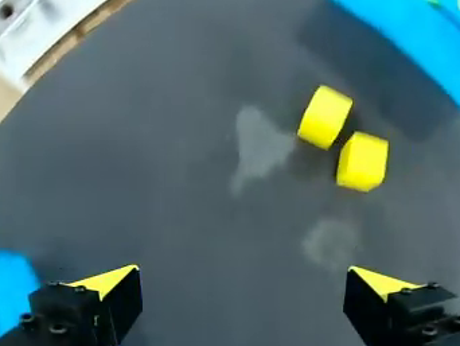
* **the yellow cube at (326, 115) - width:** 30 mm
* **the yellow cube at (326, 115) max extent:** 48 mm
